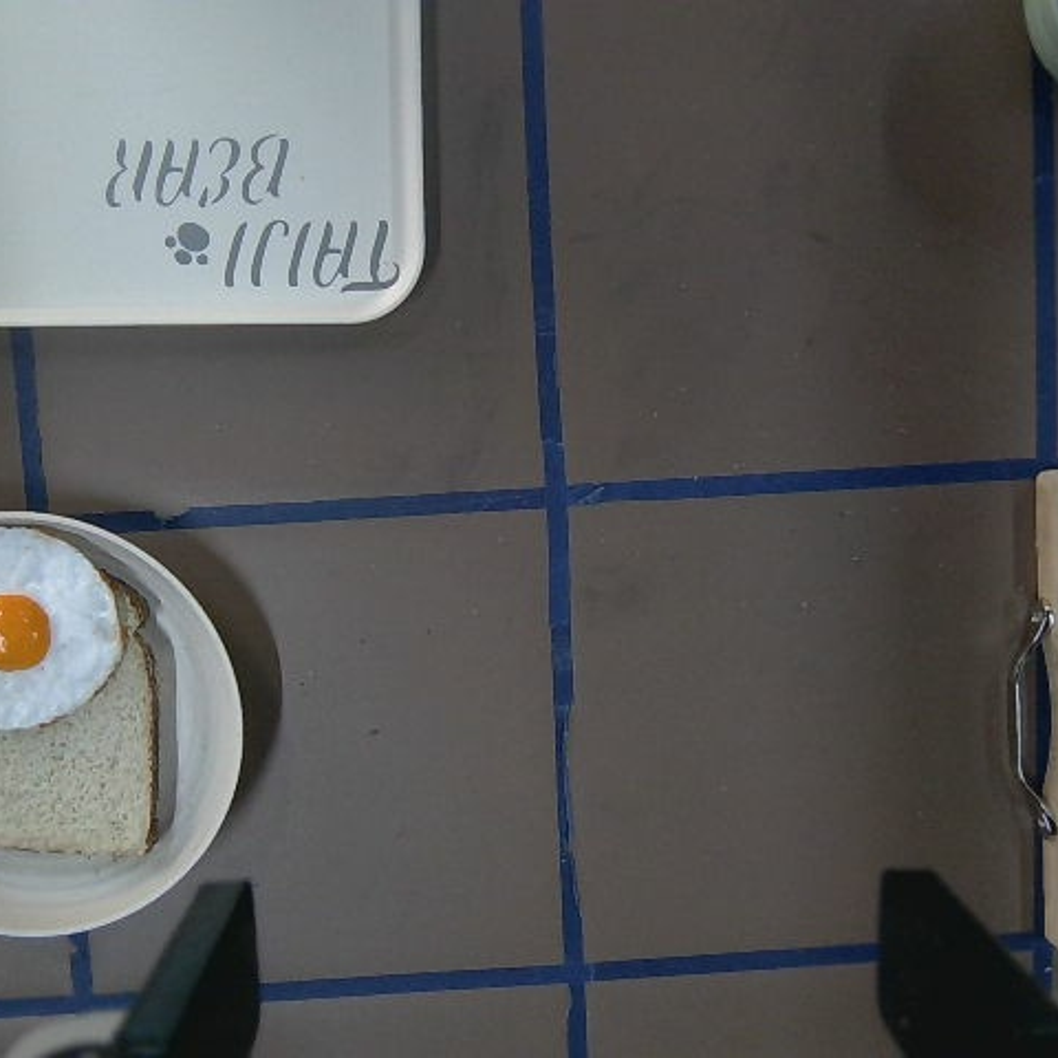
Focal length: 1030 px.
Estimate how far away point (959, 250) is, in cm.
48.5
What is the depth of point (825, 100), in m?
0.477
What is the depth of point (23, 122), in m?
0.467
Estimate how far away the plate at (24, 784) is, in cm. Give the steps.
Real span ≈ 20.2 cm
Opposite edges: (24, 512), (24, 935)
Apparent span = 935 - 512 = 423 px
Depth = focal length · real span / apparent span = 1030 · 20.2 / 423 = 49.2 cm
